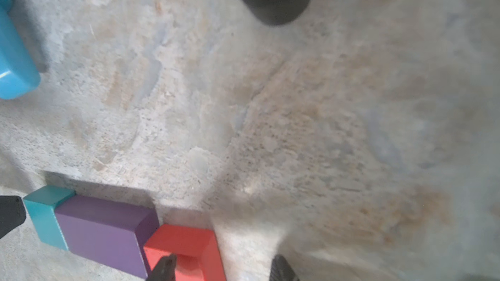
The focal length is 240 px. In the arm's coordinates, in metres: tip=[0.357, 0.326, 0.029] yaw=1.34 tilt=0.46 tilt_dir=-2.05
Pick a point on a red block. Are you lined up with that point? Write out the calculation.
Red block: at (197, 276)
Spot straight below the gripper: (235, 241)
Offset right in the picture ≈ -0.009 m
Offset up in the picture ≈ -0.005 m
Picture right, in the arm's axes = (cos(yaw), sin(yaw)) = (cos(1.34), sin(1.34)) = (0.229, 0.973)
Picture up, in the arm's axes = (-sin(yaw), cos(yaw)) = (-0.973, 0.229)
Move = offset right * picture right + offset up * picture up = -0.009 * (0.229, 0.973) + (-0.005) * (-0.973, 0.229) = (0.003, -0.010) m
Goal = tip + move = (0.357, 0.326) + (0.003, -0.010) = (0.360, 0.316) m
Length of the move = sqrt(0.003^2 + (-0.010)^2) = 0.010 m
Lined up (within 0.02 m)? 0.010 < 0.02, so yes
